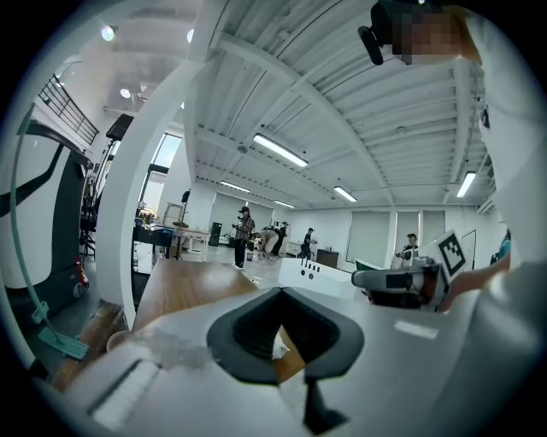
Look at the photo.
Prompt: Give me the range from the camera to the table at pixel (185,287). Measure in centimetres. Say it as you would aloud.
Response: Fifty-three centimetres

